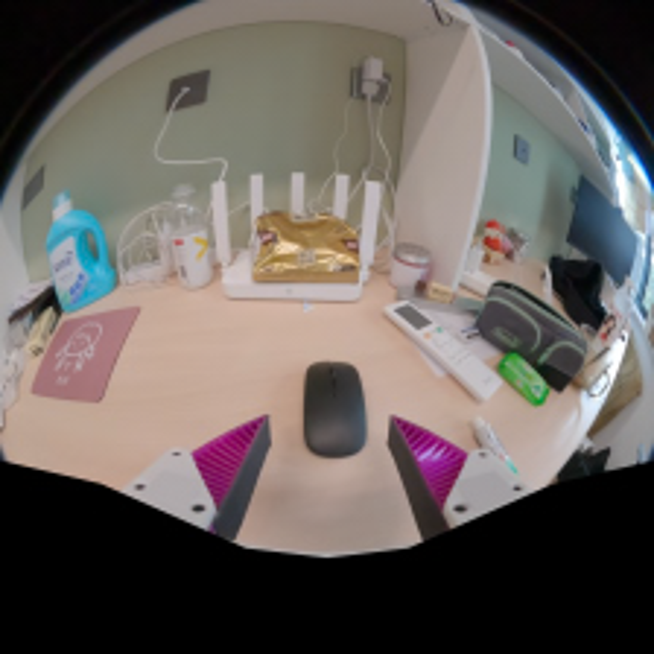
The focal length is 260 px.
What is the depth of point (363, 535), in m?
0.15
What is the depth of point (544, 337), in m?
0.25
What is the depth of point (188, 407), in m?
0.23
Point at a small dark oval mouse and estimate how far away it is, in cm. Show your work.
Position in the image: (334, 407)
Edge pixels: (305, 410), (363, 410)
Size in pixels = 363 - 305 = 58 px
True size ~ 5.3 cm
Distance = focal length * true size / size in pixels = 260 * 5.3 / 58 = 23.8 cm
